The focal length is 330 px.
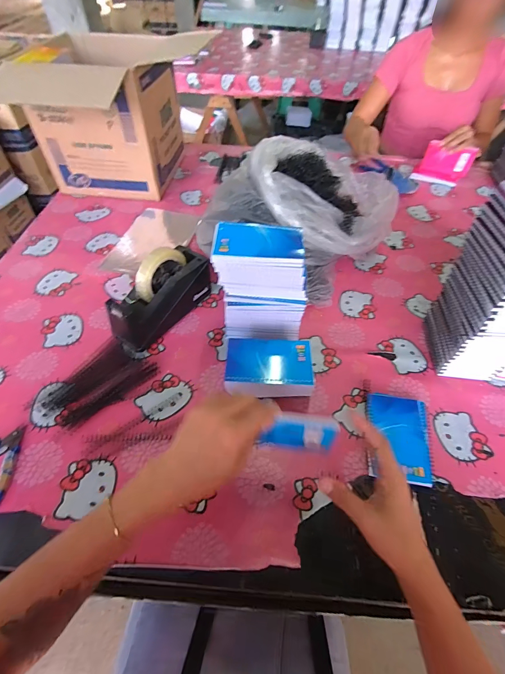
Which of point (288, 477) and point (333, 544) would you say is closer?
point (333, 544)

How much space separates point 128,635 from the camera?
0.515 m

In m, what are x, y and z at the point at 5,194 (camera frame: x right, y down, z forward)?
(-1.475, -0.849, 1.972)

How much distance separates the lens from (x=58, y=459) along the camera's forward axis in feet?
1.560

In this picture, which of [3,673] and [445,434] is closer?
[3,673]

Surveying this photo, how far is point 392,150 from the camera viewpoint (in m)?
1.260

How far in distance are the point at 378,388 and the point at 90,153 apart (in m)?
0.881

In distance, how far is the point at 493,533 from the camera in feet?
1.445

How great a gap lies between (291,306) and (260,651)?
522 millimetres

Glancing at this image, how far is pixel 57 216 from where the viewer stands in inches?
34.64

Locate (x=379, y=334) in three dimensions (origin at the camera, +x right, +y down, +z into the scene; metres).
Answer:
(0.249, -0.005, 0.644)

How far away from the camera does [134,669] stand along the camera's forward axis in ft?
1.549

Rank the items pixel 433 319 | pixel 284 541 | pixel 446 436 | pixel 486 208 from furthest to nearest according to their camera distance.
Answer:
pixel 433 319, pixel 446 436, pixel 486 208, pixel 284 541

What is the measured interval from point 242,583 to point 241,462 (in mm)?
182

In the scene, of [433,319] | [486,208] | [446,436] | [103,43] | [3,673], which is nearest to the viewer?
[3,673]

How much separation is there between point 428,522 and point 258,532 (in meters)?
0.226

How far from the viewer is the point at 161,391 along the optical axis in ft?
1.800

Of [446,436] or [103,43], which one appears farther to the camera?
[103,43]

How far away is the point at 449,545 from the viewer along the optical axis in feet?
1.393

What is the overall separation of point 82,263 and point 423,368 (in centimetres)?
75.3

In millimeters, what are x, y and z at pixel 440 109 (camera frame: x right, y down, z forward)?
(642, -776, 1124)

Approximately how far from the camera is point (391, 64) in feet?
3.591

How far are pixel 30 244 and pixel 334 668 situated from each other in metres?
1.017
